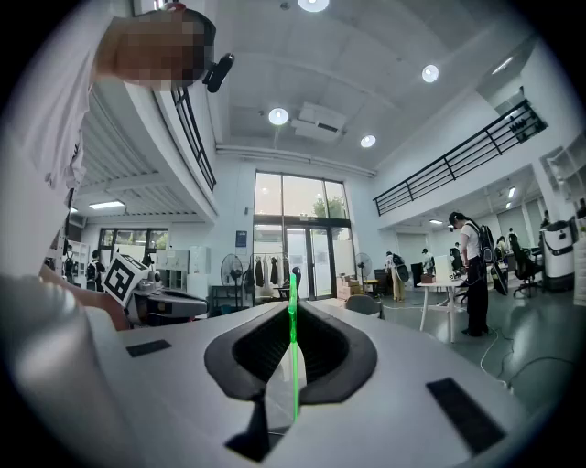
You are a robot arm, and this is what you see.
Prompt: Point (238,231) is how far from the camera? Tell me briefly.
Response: The camera sees point (238,231) at a depth of 3.52 metres.

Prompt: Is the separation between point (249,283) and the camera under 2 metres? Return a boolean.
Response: false

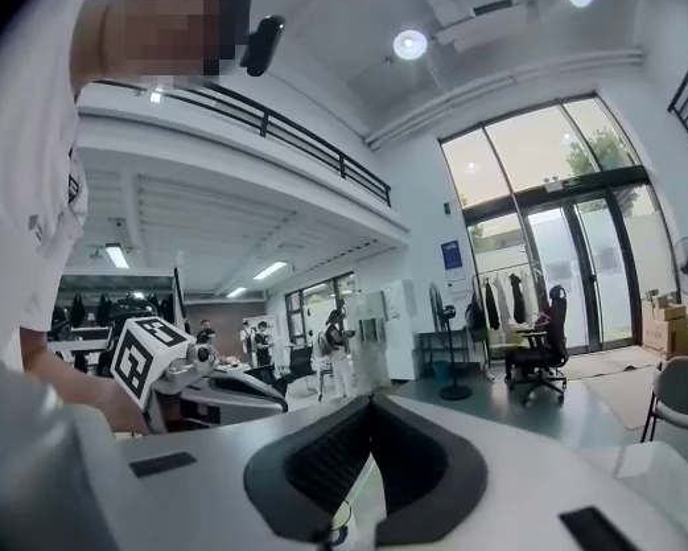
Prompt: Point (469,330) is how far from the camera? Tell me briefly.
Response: The camera sees point (469,330) at a depth of 2.54 metres.

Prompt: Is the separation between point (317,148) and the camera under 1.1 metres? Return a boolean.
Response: false

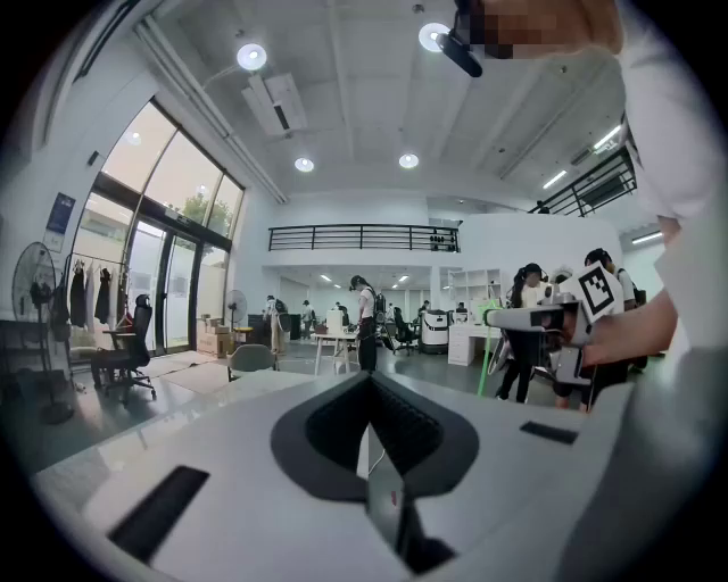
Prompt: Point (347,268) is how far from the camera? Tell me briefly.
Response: The camera sees point (347,268) at a depth of 5.05 metres.

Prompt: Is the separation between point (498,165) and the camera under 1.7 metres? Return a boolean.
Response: false

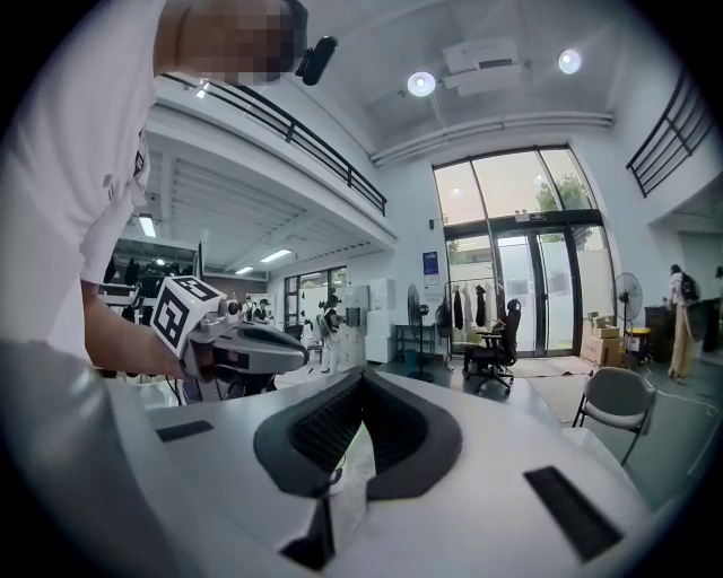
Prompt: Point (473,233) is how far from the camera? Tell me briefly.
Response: The camera sees point (473,233) at a depth of 2.89 metres.

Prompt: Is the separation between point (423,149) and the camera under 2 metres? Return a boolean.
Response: false

